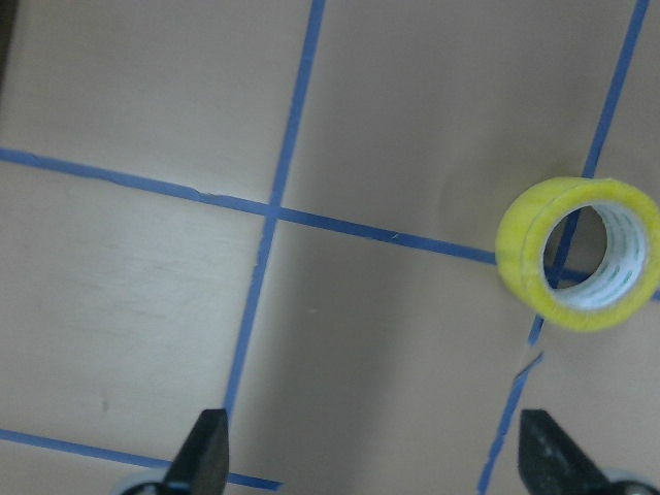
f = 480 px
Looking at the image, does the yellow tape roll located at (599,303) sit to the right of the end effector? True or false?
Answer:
True
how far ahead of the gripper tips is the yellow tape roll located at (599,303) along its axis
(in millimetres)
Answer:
186 millimetres
